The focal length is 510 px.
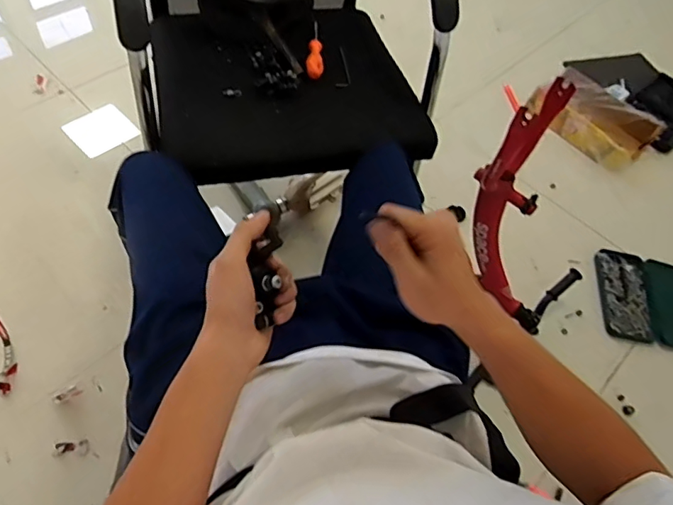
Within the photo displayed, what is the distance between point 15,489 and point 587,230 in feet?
4.822

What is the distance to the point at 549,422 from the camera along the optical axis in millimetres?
427

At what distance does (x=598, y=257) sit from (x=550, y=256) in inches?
5.01

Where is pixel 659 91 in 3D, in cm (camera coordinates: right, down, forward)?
(106.9, -53.5, 175.7)

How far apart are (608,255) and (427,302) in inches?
45.63

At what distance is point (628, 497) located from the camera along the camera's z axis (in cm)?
40.5

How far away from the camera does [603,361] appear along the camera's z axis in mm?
1212

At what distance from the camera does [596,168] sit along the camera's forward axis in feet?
5.152

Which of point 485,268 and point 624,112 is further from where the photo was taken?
point 624,112

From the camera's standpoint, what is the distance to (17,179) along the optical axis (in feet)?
4.183

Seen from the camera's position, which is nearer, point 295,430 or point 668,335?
point 295,430

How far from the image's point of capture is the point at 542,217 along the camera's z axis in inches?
55.73

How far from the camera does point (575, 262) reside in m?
1.362

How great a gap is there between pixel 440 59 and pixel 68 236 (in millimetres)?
925

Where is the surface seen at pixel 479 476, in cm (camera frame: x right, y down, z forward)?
(11.1, 17.6, 40.5)

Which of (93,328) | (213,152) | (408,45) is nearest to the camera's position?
(213,152)

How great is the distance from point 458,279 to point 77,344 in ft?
3.114

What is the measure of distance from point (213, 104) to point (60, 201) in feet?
2.000

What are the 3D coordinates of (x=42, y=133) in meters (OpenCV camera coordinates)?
(-0.816, -0.329, 1.361)

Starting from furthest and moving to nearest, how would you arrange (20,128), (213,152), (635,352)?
(20,128) → (635,352) → (213,152)

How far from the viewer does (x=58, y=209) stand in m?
1.229

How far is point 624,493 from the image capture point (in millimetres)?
410

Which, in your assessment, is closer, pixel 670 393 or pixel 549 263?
pixel 670 393
